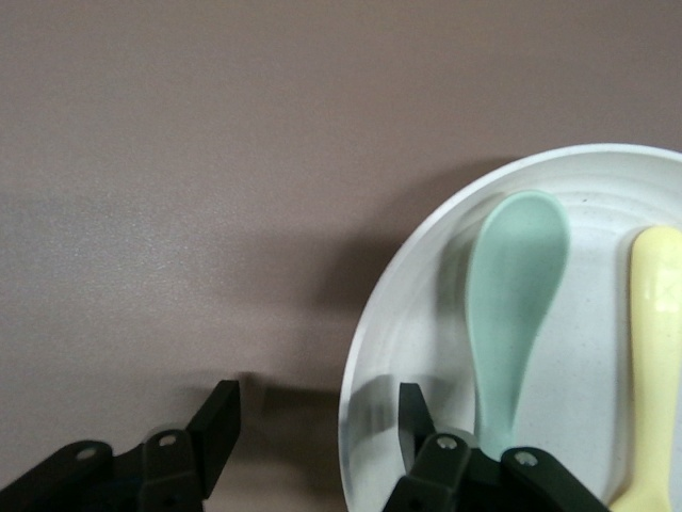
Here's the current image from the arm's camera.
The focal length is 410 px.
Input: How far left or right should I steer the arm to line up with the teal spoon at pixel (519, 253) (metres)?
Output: Right: 0.077 m
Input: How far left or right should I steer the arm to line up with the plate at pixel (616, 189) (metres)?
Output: Right: 0.119 m
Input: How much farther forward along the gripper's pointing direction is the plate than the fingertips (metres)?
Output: 0.008 m
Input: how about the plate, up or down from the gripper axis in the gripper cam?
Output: Up
